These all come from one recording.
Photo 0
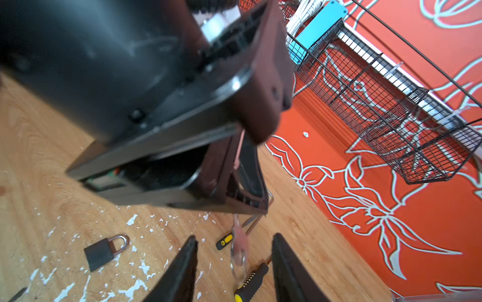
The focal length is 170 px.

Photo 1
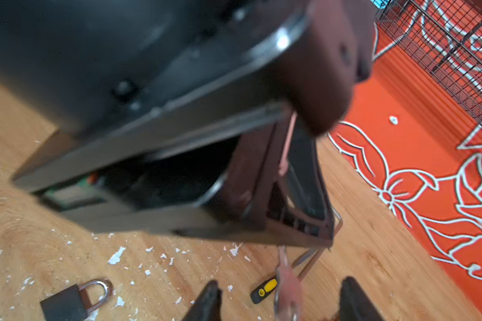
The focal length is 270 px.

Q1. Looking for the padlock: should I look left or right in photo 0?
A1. Left.

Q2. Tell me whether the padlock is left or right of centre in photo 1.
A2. Left.

